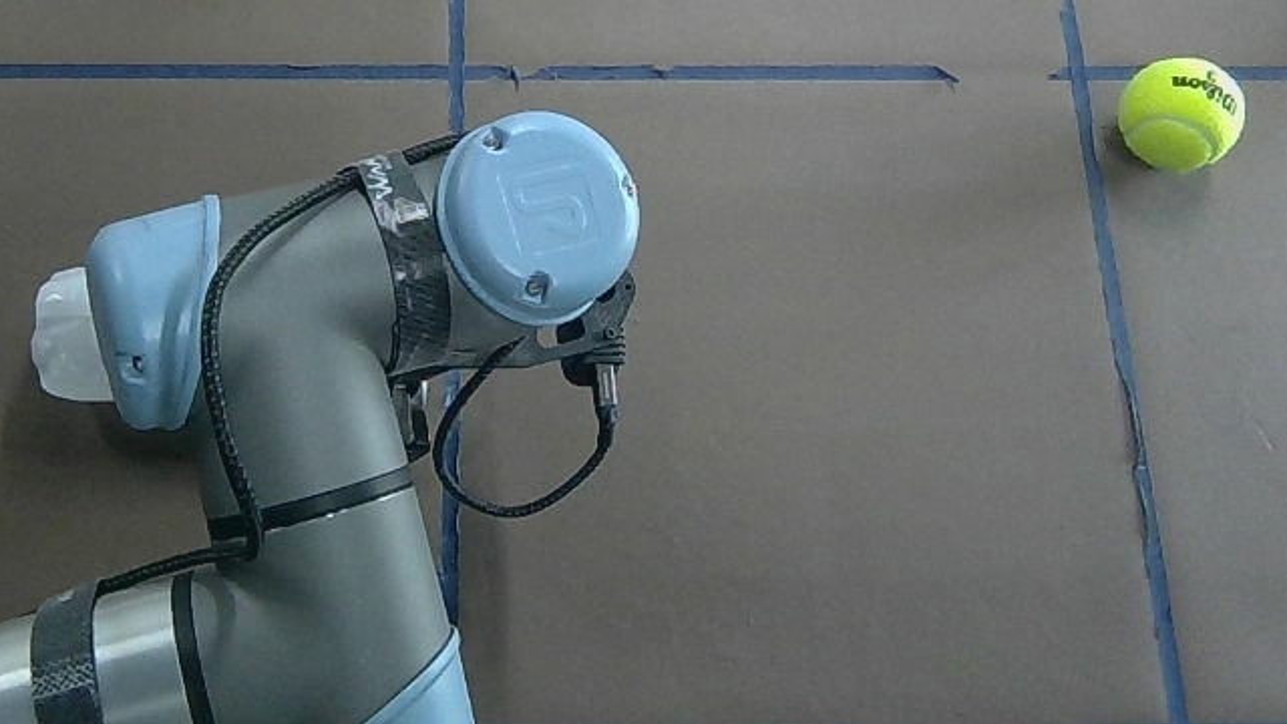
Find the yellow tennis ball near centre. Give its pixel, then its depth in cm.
(1183, 115), 82.5 cm
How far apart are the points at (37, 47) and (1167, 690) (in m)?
0.767
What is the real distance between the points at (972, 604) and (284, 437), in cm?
48.0
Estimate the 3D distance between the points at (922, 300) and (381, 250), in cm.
46.5
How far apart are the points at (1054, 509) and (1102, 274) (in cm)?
15.3
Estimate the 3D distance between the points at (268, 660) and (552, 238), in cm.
17.2
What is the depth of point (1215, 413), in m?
0.823
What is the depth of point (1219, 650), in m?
0.777
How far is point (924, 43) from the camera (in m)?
0.904
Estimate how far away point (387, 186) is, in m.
0.510
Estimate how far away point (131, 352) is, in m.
0.469
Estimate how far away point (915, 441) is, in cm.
81.7
